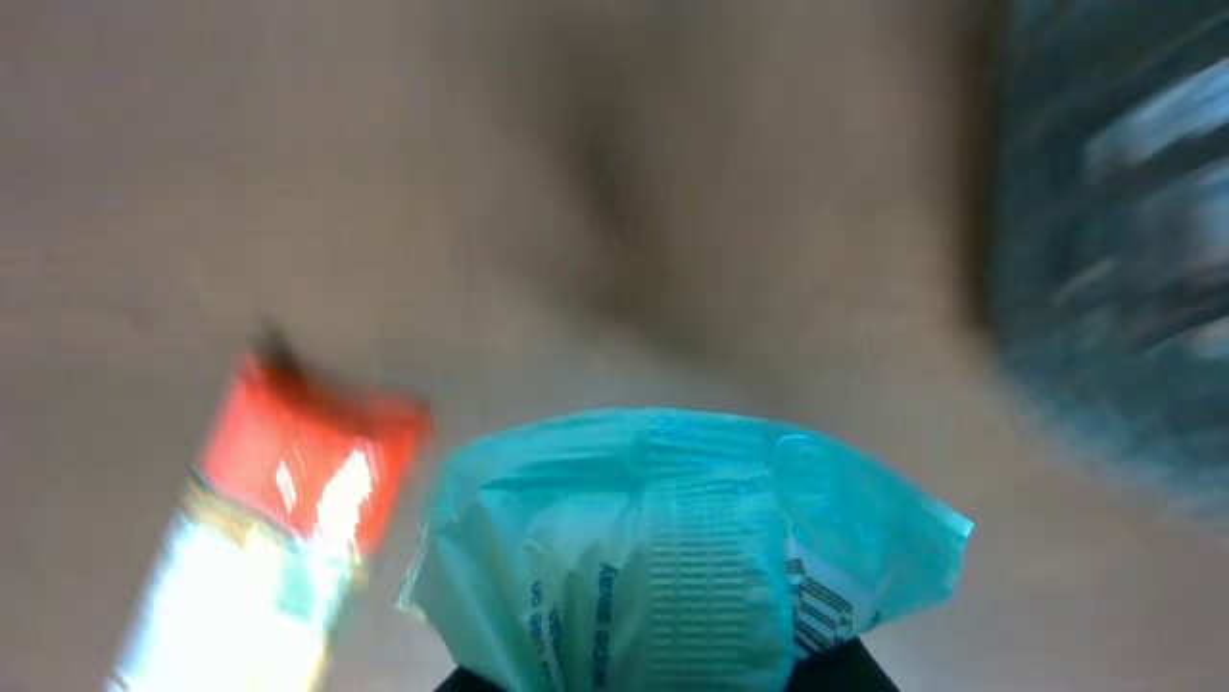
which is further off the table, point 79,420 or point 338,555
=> point 338,555
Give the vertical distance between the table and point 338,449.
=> about 1.6 cm
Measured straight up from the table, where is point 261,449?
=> about 2.5 cm
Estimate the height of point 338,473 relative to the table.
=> about 1.7 cm
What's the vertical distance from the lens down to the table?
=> about 31.3 cm
